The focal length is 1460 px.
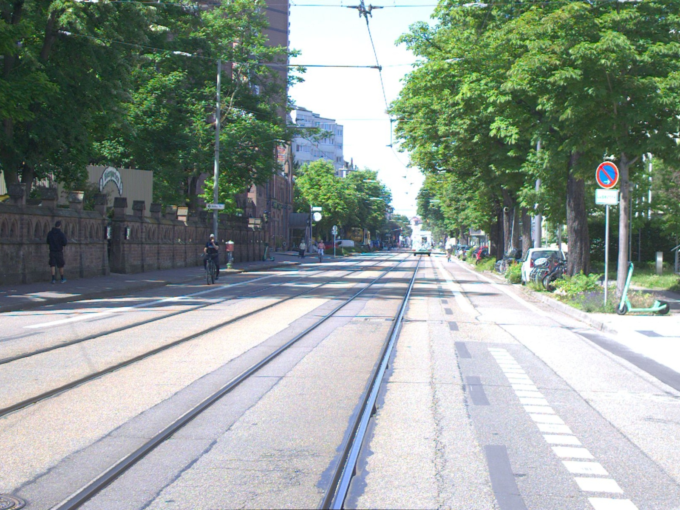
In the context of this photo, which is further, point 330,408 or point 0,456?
point 330,408

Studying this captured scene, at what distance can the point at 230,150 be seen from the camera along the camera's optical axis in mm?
78471

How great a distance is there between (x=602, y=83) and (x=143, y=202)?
38694 millimetres

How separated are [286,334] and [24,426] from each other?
10.8 m

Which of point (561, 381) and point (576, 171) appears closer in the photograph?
point (561, 381)

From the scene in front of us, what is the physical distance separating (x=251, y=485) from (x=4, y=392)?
5.20 metres

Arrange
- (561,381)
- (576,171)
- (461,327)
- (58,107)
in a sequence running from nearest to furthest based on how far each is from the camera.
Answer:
1. (561,381)
2. (461,327)
3. (576,171)
4. (58,107)

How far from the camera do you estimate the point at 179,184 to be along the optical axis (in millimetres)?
77168

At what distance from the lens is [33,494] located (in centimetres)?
831

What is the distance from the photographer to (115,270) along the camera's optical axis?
1932 inches

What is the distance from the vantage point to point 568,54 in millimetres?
32456

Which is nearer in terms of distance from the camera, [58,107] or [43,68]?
[43,68]

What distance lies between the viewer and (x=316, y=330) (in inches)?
907

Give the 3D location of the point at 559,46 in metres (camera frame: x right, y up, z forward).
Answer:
(4.96, 4.68, 32.95)

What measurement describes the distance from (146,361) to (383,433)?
242 inches

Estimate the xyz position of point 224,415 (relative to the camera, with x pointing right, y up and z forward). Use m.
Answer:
(-0.96, -1.32, 12.03)

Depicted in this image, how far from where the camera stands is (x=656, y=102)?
32710 mm

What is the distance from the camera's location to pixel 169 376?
15.2 m

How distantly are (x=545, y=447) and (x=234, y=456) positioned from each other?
232 centimetres

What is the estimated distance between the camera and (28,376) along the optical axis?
14.9m

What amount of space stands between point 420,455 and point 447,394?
13.0ft

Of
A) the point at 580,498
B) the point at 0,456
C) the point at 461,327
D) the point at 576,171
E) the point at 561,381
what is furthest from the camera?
the point at 576,171

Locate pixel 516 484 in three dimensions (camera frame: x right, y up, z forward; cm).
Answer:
(109, -141, 902)
